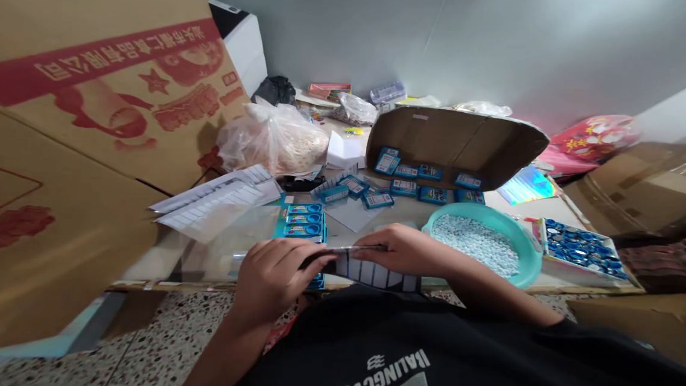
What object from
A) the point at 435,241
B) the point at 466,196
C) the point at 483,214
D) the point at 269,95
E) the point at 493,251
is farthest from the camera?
the point at 269,95

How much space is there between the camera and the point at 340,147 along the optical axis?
34.90 inches

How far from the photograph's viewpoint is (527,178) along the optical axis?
792 millimetres

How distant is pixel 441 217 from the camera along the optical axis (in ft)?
2.00

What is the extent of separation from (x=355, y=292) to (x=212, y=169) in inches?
27.49

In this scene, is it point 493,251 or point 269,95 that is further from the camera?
point 269,95

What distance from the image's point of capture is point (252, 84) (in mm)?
871

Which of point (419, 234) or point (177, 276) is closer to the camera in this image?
point (419, 234)

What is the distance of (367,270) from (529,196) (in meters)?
0.93

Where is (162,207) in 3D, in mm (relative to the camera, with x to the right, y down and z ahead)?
(-502, 52, 577)

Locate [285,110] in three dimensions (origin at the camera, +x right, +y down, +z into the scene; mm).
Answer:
(-216, -417, 736)

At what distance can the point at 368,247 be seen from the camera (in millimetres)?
253

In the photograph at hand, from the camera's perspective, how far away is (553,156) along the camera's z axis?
1.14 metres

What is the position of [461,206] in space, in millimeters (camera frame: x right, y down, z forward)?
(413, 62, 633)

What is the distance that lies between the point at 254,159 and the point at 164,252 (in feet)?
1.52

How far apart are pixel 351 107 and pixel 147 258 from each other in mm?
1060

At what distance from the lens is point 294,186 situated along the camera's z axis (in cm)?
68.7

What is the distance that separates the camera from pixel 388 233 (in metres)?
0.23

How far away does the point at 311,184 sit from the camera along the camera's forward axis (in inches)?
26.87

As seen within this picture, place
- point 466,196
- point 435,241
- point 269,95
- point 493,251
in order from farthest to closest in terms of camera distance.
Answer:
point 269,95
point 466,196
point 493,251
point 435,241

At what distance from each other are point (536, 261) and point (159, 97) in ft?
3.64

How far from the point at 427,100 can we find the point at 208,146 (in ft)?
3.54

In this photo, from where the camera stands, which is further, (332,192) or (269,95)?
(269,95)
